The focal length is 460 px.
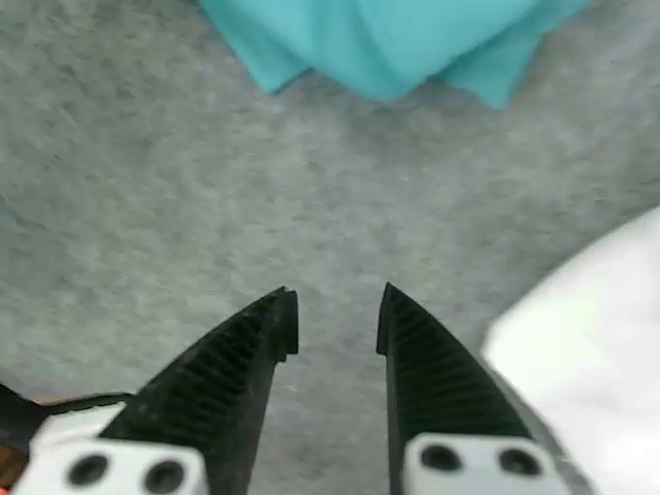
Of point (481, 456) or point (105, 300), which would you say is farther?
point (105, 300)

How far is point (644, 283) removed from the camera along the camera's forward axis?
0.200 m

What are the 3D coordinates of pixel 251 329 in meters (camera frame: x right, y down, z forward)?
(-0.022, 0.021, 0.118)

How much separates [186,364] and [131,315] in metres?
0.151

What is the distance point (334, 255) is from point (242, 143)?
65mm

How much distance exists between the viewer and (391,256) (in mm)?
218

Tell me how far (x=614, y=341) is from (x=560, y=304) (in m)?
0.027

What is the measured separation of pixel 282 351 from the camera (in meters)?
0.128

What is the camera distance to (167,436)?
0.081 metres

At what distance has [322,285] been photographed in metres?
0.226

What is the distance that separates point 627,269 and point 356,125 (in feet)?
0.431

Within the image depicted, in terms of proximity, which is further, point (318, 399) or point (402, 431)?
point (318, 399)

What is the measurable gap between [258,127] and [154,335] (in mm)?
121

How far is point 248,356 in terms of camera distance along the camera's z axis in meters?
0.107

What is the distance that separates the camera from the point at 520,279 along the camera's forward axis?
221 millimetres

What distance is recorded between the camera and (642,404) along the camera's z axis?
213mm

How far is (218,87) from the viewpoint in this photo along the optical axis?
190 mm

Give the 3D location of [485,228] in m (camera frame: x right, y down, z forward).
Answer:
(0.067, -0.009, 0.211)

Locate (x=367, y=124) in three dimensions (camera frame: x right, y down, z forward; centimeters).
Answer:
(1.2, -5.2, 19.5)

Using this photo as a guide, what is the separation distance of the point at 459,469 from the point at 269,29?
155 millimetres

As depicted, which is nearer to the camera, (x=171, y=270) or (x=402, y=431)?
(x=402, y=431)
